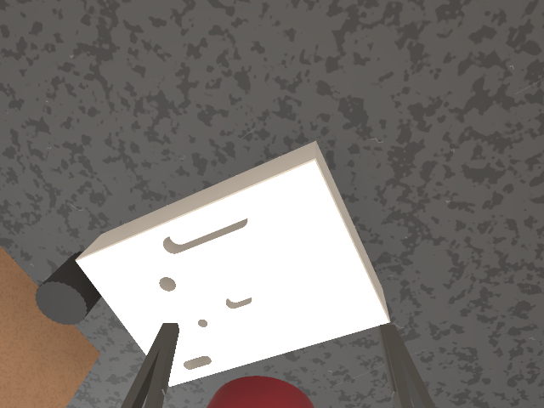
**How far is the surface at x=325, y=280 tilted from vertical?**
90 degrees

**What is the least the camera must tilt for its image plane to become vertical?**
65 degrees

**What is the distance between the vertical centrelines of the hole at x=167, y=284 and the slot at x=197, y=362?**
4.3 cm

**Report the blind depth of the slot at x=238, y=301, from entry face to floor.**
0.4 cm

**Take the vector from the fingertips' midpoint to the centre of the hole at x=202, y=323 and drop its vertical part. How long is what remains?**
4.3 cm

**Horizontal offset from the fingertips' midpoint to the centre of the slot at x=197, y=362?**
6.2 cm

